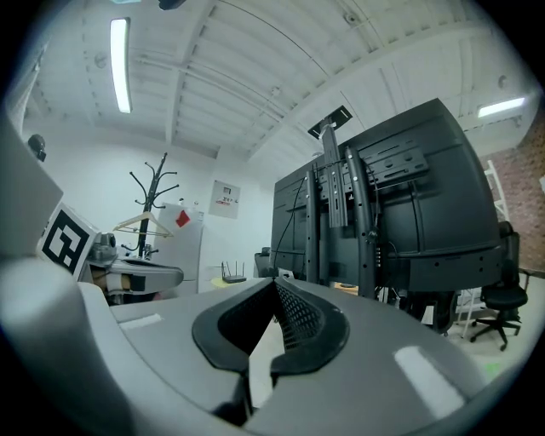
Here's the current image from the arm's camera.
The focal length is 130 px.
Q1. dist point <166, 200> to point <210, 190>?
[A] 0.7 meters
[B] 1.3 meters
[C] 0.2 meters
[D] 0.4 meters
A1. [A] 0.7 meters

Q2. What's the camera's distance to point <285, 174>?
[A] 5.9 meters
[B] 3.1 meters
A2. [B] 3.1 meters

Q3. Can you tell how far point <234, 224> is from the camera?
[A] 3.8 meters
[B] 2.1 meters
A3. [B] 2.1 meters

Q4. is point <207, 207> closer than 3 meters to the camera
[A] No
[B] Yes
A4. [B] Yes

Q5. How far from point <285, 174> is point <234, 224>?
[A] 0.4 meters
[B] 1.8 meters
[C] 0.8 meters
A5. [B] 1.8 meters

Q6. From the camera's point of view, is point <166, 200> or point <220, 165> farther away?
[A] point <166, 200>
[B] point <220, 165>
A6. [B] point <220, 165>

Q7. Estimate the distance from the camera to point <192, 106>.
[A] 0.6 meters
[B] 0.3 meters
[C] 1.3 meters
[D] 0.1 meters
A7. [C] 1.3 meters

